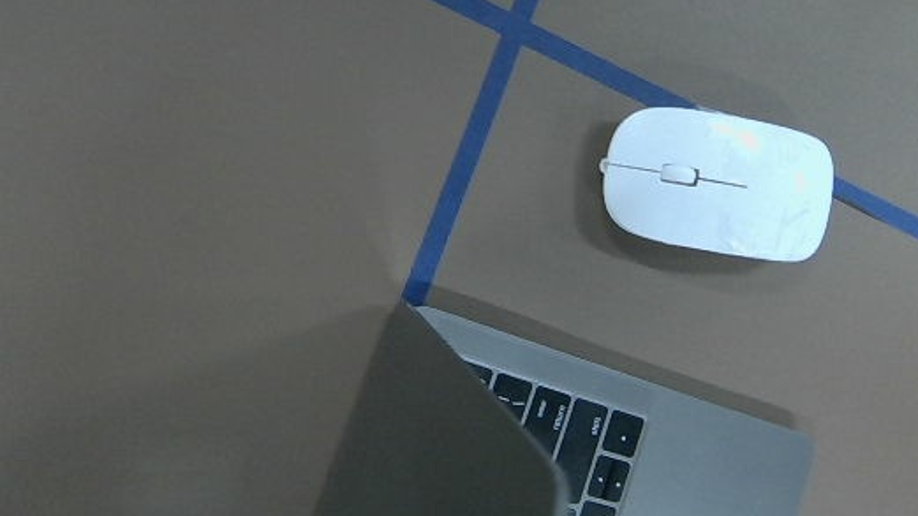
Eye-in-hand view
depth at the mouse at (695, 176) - 33 cm.
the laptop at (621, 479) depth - 33 cm.
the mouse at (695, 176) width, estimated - 6 cm.
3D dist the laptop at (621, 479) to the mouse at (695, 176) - 13 cm.
